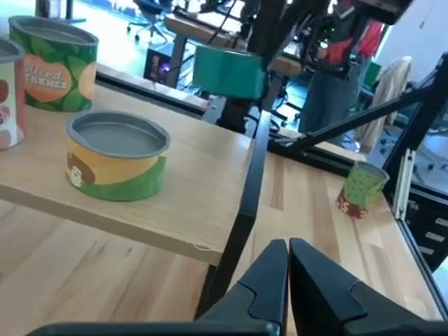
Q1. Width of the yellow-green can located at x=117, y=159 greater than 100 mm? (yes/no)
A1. No

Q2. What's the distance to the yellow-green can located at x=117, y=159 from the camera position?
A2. Around 20.2 cm

